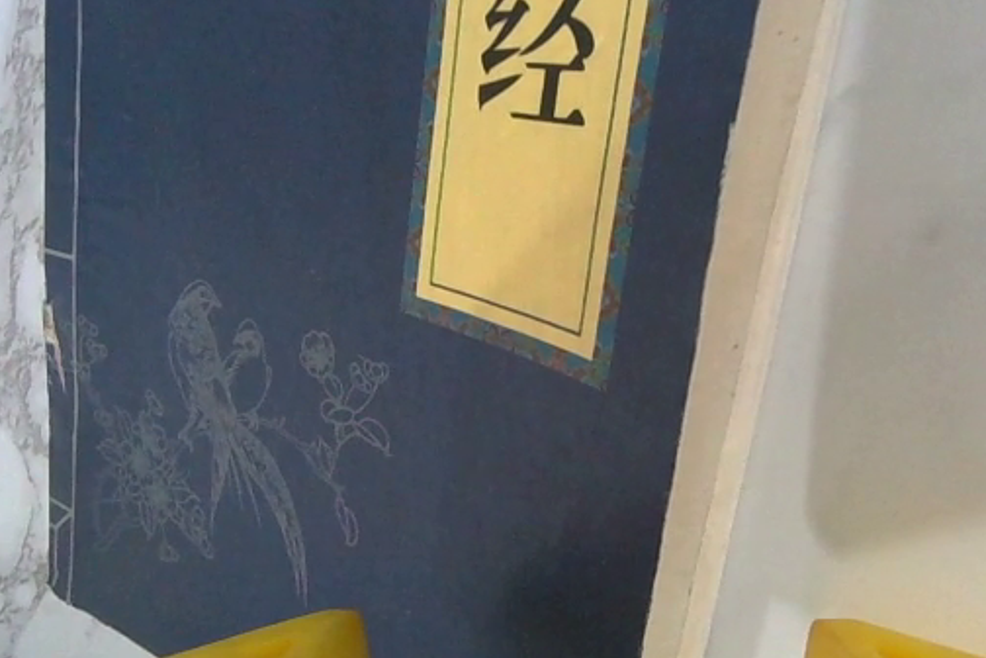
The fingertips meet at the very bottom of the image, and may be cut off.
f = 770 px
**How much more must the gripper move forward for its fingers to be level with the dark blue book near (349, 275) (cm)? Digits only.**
3.1

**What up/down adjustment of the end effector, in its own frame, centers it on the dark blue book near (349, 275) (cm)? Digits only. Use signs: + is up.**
3.8

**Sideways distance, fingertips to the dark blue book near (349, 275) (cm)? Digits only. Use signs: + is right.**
-3.3

